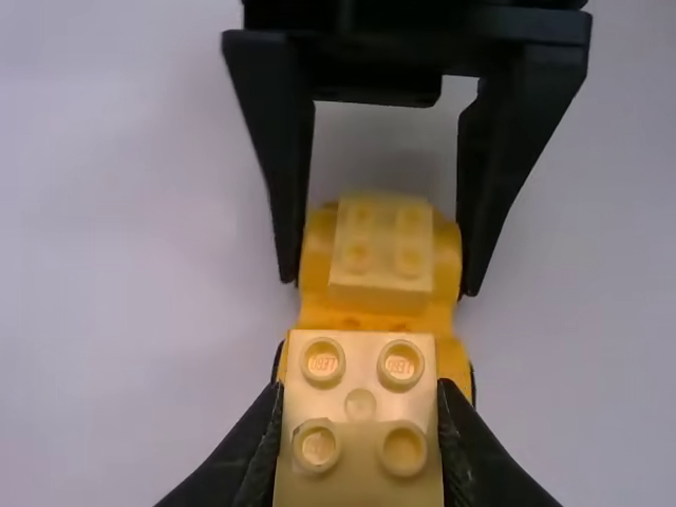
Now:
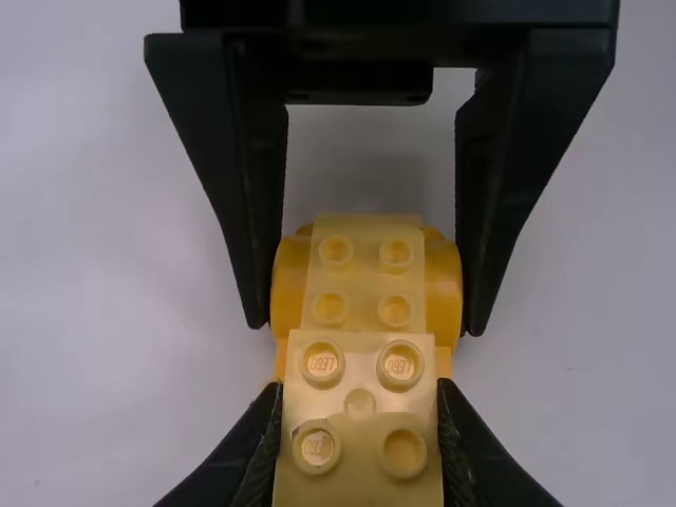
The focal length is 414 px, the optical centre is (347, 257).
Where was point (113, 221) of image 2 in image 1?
[172, 201]
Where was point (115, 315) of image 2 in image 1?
[174, 278]
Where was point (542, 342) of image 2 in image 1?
[543, 317]
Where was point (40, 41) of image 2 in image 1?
[110, 50]
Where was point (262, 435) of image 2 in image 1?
on the gripper
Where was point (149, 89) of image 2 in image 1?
[204, 92]
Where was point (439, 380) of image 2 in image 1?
on the gripper
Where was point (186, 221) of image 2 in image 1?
[235, 204]
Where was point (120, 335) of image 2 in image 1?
[178, 295]
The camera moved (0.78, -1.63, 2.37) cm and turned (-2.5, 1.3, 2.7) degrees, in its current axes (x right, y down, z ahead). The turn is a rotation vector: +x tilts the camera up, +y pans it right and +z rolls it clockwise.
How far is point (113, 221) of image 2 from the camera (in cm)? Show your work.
Match in image 1: (172, 201)
Lens distortion: small
Without the rotation = (172, 201) rotated by (2.5, -1.3, -2.7) degrees = (157, 191)
Parallax in x = 157 − 113 = 44 px
Pixels from centre = 157 − 347 = -190 px
Depth = (focal length × move right − pixels from centre × move ahead) ÷ parallax = (414 × 0.78 − (-190) × 2.37) ÷ 44 = (322.92 − (-450.3)) ÷ 44 = 773.22 ÷ 44 = 17.6 cm
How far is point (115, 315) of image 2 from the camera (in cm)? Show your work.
Match in image 1: (174, 278)
Lens distortion: small
Without the rotation = (174, 278) rotated by (2.5, -1.3, -2.7) degrees = (164, 268)
Parallax in x = 164 − 115 = 49 px
Pixels from centre = 164 − 347 = -183 px
Depth = (focal length × move right − pixels from centre × move ahead) ÷ parallax = (414 × 0.78 − (-183) × 2.37) ÷ 49 = (322.92 − (-433.71)) ÷ 49 = 756.63 ÷ 49 = 15.4 cm
